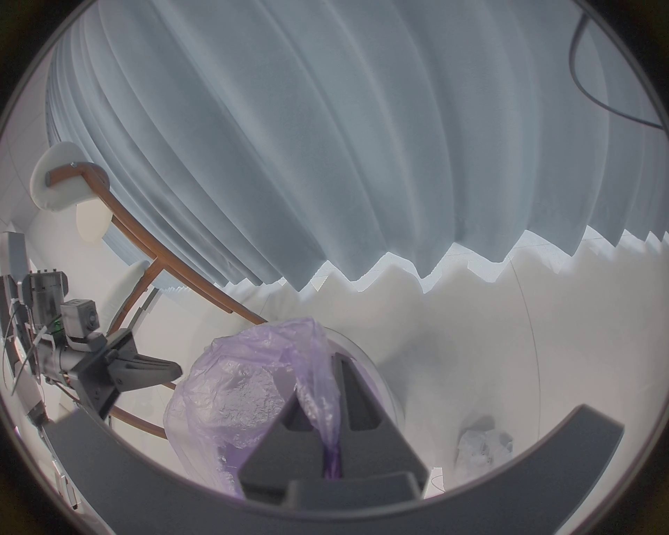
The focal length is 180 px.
Query: In terms of distance from the camera, does the spot at 213,311 exceed the spot at 406,388?
Result: yes
Query: Tell me the distance from the camera to the spot at 296,107.
Result: 0.241m
Query: Judge whether the spot at 210,277 lies more than 0.56m away from the camera.
Result: yes
Query: Depth to the spot at 481,346, please.
Result: 0.277m
Query: How far into the scene is the spot at 192,136, counting from the camera?
Result: 0.269m
